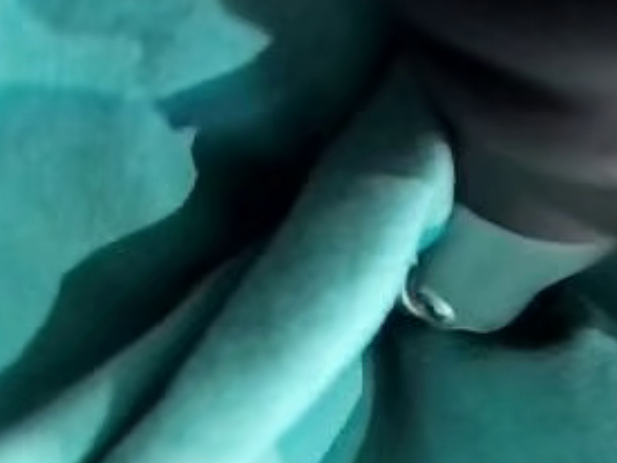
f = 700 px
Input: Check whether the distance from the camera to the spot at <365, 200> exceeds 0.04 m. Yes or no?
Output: Yes
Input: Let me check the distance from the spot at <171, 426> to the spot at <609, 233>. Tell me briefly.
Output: 0.056 m
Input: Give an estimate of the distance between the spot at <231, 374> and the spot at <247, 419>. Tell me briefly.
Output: ~0.005 m
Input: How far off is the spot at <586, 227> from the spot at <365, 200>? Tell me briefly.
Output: Best guess: 0.028 m.
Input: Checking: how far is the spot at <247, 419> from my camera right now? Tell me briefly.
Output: That's 0.068 m.
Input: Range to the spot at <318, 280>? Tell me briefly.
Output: Estimated at 0.072 m.
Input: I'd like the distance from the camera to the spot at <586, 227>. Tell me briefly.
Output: It's 0.089 m away.
